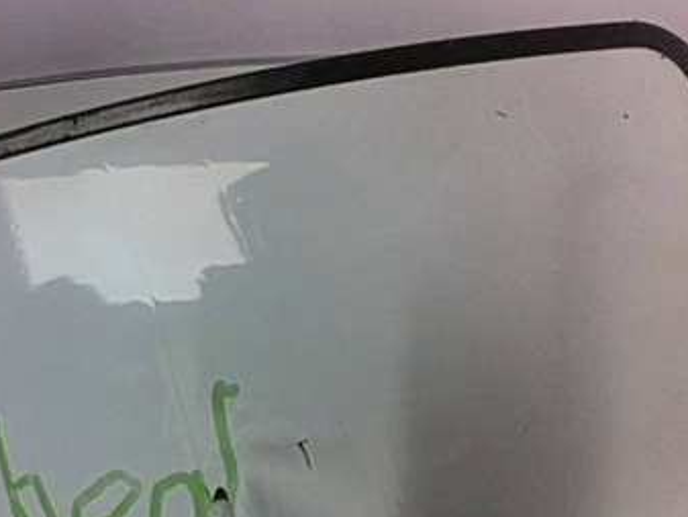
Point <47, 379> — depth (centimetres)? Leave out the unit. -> 15.0
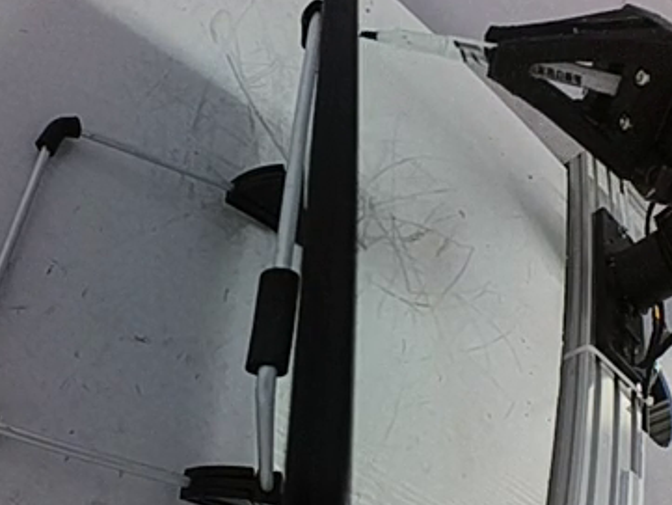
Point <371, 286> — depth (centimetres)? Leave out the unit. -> 37.6
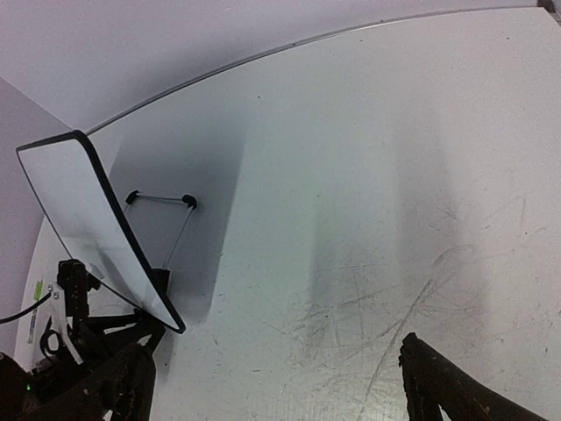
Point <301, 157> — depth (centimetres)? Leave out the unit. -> 33.2
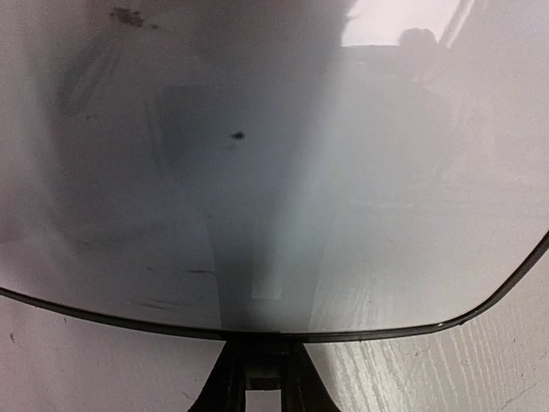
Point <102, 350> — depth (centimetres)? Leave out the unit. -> 10.4
